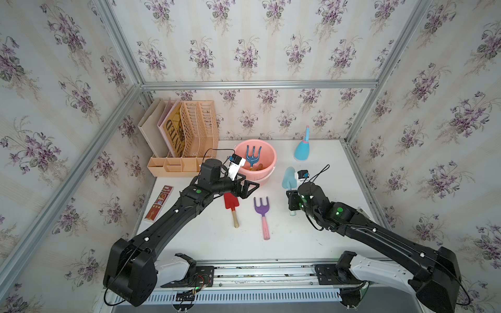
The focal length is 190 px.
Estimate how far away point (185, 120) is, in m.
1.075
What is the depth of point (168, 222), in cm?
48.1
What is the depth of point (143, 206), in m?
0.986
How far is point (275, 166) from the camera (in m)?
0.886
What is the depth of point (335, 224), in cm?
53.1
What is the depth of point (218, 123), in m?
1.180
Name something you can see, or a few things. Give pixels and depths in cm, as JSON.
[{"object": "purple fork pink handle", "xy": [262, 209], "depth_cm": 91.5}, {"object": "yellow vintage magazine", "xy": [173, 129], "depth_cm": 96.9}, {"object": "beige folder", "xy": [148, 126], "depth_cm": 86.9}, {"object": "aluminium frame", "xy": [364, 174], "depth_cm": 112.8}]
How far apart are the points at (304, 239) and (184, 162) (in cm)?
71.3
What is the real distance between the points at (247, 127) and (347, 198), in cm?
69.2
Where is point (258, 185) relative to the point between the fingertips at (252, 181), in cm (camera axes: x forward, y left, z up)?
-4.5, -2.3, -0.9
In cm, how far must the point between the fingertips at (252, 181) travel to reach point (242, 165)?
10.1
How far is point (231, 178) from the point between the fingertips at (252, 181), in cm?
10.8
